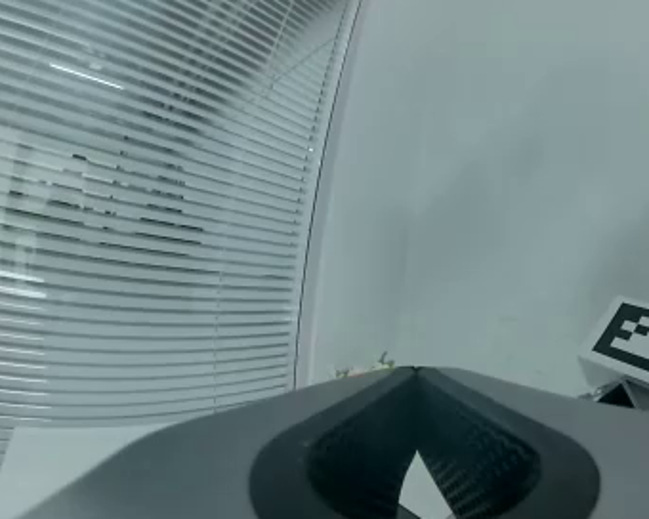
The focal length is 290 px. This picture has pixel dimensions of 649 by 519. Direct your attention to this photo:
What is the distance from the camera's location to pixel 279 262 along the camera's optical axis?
630 millimetres

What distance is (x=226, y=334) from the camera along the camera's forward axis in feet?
1.860

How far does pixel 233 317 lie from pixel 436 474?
530mm

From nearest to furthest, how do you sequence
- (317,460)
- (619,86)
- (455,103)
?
(317,460), (619,86), (455,103)

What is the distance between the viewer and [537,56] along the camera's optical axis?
0.478 m

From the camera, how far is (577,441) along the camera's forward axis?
43 mm

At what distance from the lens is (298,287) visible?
67.0 centimetres

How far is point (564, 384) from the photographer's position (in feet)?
1.526

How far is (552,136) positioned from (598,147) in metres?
0.111

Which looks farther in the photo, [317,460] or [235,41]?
[235,41]

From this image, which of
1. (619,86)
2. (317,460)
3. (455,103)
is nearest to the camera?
(317,460)

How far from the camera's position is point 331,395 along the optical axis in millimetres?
86

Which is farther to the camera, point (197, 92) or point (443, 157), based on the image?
point (443, 157)

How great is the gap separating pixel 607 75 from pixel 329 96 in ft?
2.206

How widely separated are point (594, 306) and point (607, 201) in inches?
9.00

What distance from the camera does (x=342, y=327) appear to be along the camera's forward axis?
0.755 m

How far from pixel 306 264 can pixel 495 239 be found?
44.7 cm

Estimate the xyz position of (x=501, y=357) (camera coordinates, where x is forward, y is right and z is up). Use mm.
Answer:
(586, 402, -250)

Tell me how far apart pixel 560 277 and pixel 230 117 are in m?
0.754

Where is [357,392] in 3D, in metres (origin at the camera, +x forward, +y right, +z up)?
(0.086, 0.009, -0.041)

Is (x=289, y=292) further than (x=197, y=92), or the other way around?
(x=289, y=292)

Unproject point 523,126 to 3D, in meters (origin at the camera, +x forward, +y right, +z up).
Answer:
(0.524, 0.458, 0.320)

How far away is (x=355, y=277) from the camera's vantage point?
2.487ft
